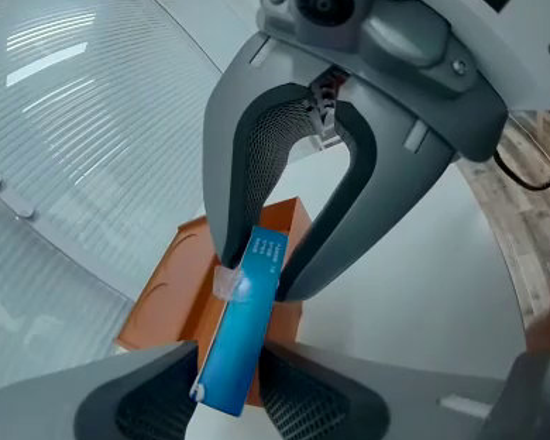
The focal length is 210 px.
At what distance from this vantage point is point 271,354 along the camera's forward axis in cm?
6.8

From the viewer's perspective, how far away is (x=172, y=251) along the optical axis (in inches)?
13.68

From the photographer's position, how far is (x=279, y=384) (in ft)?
0.203

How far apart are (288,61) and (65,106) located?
63.9 cm

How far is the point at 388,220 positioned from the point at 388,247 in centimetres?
17.0

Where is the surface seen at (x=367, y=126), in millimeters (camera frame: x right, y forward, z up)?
(45, 99, 45)

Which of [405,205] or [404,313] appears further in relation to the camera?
[404,313]

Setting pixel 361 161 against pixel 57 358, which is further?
pixel 57 358

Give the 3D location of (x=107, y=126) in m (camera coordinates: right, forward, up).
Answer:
(-0.451, 0.460, 0.281)

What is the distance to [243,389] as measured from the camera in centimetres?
5.6

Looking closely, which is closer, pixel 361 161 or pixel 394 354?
pixel 361 161

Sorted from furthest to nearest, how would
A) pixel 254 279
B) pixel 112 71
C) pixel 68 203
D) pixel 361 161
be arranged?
1. pixel 112 71
2. pixel 68 203
3. pixel 361 161
4. pixel 254 279

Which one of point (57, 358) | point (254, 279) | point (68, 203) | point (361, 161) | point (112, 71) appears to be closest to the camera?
point (254, 279)

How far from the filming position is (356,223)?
0.107 metres

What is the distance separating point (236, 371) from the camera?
0.197 ft

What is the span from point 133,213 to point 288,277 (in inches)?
20.67

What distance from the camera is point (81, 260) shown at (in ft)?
1.081

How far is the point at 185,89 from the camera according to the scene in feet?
2.496

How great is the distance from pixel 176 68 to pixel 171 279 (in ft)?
2.984

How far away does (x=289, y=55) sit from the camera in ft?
0.342

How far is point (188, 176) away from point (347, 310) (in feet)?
2.066

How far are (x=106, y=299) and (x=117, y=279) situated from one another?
0.055m

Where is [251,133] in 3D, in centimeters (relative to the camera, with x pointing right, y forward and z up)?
(-1.2, 11.5, 4.9)
